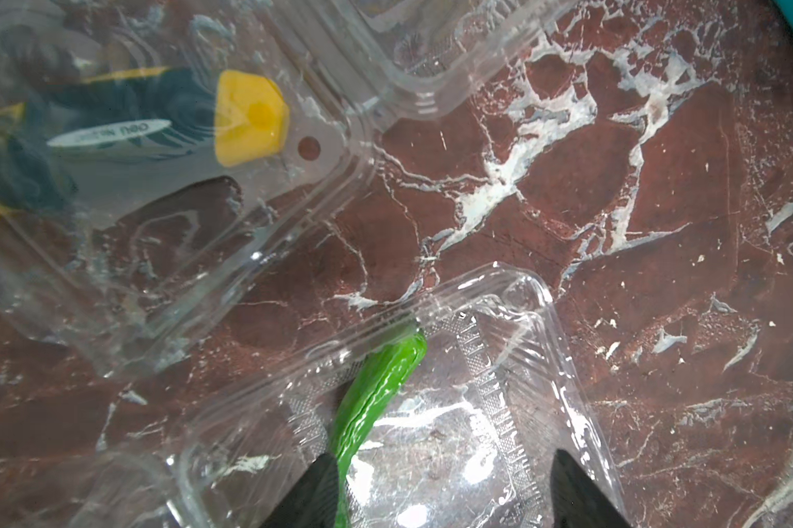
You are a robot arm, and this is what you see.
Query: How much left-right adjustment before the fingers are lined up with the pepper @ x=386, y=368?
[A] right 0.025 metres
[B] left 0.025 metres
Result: [B] left 0.025 metres
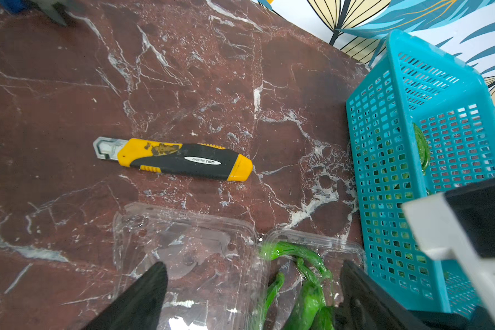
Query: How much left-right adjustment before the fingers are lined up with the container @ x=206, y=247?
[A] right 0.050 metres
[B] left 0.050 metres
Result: [B] left 0.050 metres
